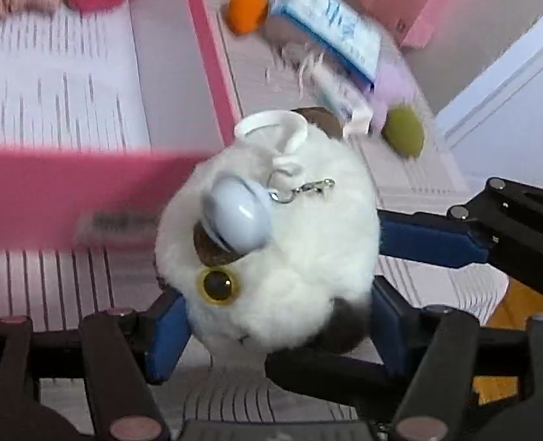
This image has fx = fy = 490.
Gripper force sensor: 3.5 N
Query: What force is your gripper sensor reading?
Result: My gripper sensor is reading 3.5 N.
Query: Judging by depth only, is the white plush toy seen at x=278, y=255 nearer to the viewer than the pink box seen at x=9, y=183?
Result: Yes.
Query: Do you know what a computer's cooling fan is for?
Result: Keeping its parts from overheating
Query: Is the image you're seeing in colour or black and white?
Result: Colour
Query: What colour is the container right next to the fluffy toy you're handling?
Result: Pink
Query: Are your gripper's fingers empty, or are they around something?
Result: Around a fluffy toy
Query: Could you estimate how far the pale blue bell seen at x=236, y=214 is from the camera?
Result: Roughly 13.4 centimeters.
